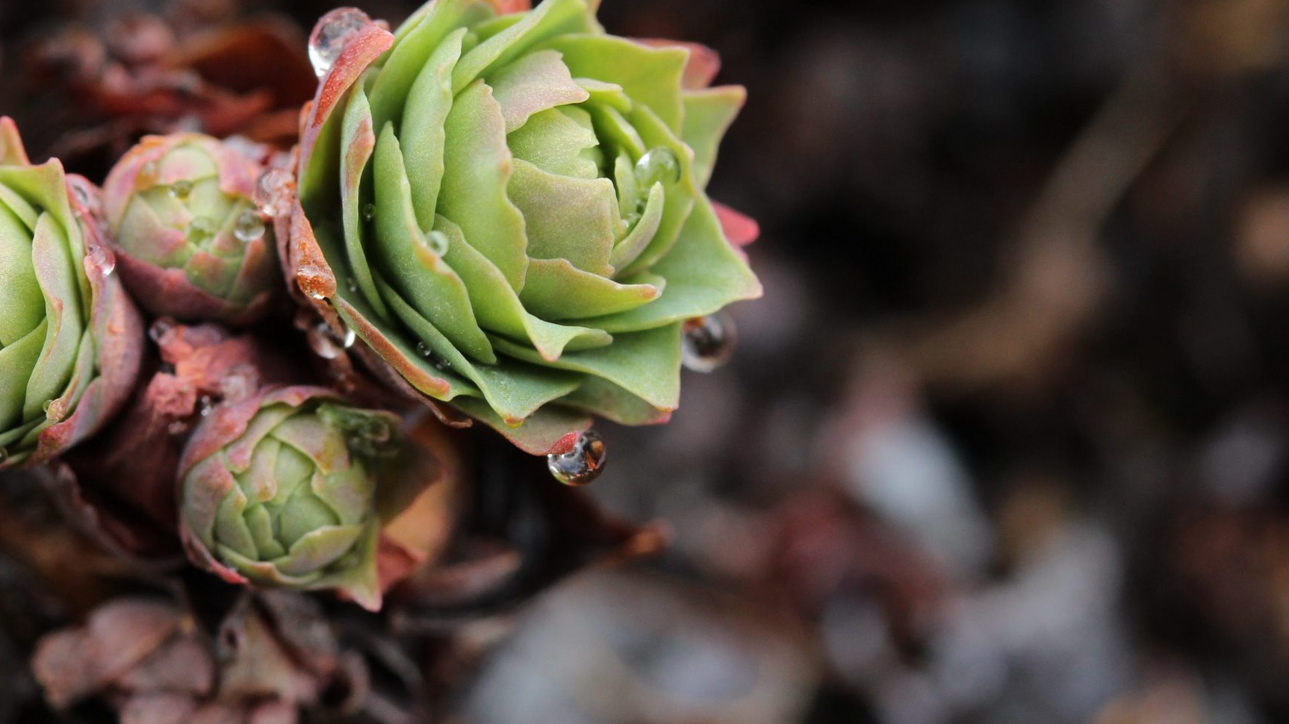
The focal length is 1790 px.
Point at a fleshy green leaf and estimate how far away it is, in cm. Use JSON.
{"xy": [419, 257], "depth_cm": 5.3}
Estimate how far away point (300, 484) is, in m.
0.058
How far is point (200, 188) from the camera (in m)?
0.060
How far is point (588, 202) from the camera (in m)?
0.054
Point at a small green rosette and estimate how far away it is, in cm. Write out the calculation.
Location: (517, 207)
Edge pixels: (337, 16), (677, 401)
Size in the image = √((677 - 337)² + (401 - 16)²) = 514 px
True size ≈ 1.6 cm
Depth = focal length · true size / size in the image = 1790 · 1.6 / 514 = 5.6 cm
